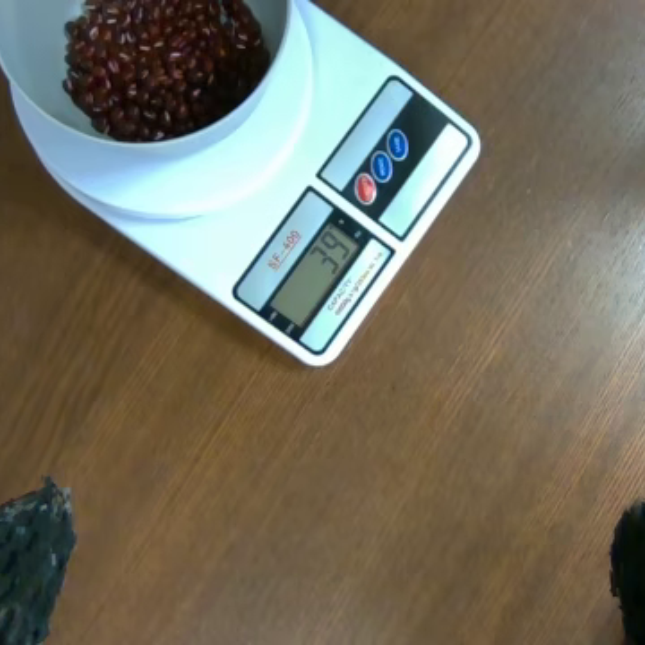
Question: Sideways and up-down adjustment to point the claw at the red button at (364, 185) (mm)?
Answer: 7 mm right / 4 mm up.

Question: L/R offset to the blue button at (396, 140) from the tips?
(A) 23 mm right
(B) 23 mm left
Answer: A

Question: What's the forward offset of the red button at (364, 185) from the fingertips along the tool axis?
(A) 68 mm
(B) 154 mm
(C) 231 mm
(D) 102 mm
Answer: C

Question: gripper cam: up or down to line up with the bowl at (34, 65)?
(A) up
(B) down
Answer: A

Question: How far apart sideways are the gripper tips and the scale at (285, 217), and in what direction?
(A) 33 mm right
(B) 33 mm left
Answer: B

Question: Determine the axial distance between the fingertips and the blue button at (396, 140).
(A) 127 mm
(B) 468 mm
(C) 244 mm
(D) 899 mm
Answer: C

